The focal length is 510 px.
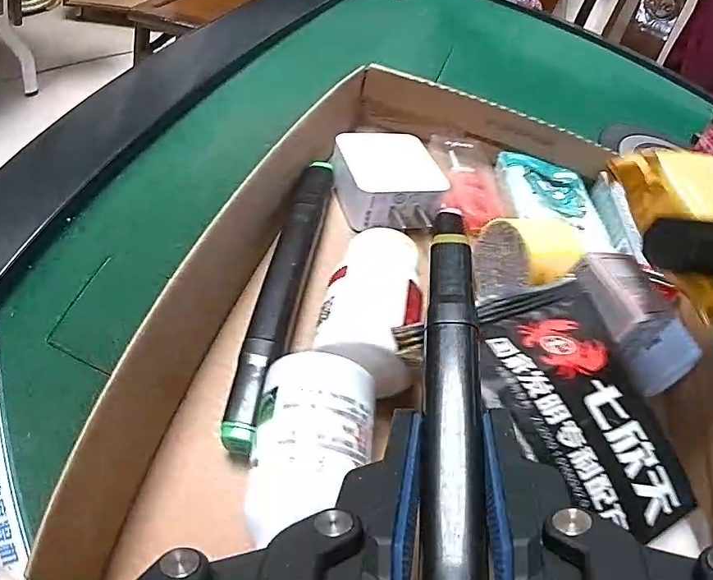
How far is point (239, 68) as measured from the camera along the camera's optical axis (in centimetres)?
33.1

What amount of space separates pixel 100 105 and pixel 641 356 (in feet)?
1.04

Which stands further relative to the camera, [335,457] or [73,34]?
[73,34]

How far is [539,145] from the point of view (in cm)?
28.0

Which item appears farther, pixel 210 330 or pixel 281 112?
pixel 281 112

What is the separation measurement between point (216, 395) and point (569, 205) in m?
0.20

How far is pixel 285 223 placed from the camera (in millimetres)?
216

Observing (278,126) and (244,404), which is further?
(278,126)

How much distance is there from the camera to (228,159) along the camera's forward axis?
10.16 inches

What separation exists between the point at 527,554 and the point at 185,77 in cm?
32.3

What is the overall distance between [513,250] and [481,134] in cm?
12.5

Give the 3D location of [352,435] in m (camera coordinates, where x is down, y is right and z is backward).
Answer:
(0.038, -0.002, -0.130)

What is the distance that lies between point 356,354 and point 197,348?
5.9 cm

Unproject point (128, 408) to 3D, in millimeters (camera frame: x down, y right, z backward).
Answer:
(33, -67, -132)

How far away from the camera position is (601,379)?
133mm

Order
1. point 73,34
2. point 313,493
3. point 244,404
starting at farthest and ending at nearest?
point 73,34 → point 244,404 → point 313,493

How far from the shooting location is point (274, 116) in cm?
29.6

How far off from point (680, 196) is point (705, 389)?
0.09m

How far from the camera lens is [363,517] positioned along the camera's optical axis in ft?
0.27

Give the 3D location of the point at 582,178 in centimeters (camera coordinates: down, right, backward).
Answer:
(-7.0, 13.7, -28.4)

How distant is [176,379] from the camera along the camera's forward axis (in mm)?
158

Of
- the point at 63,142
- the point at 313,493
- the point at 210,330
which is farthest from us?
the point at 63,142

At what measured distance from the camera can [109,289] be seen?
190 millimetres
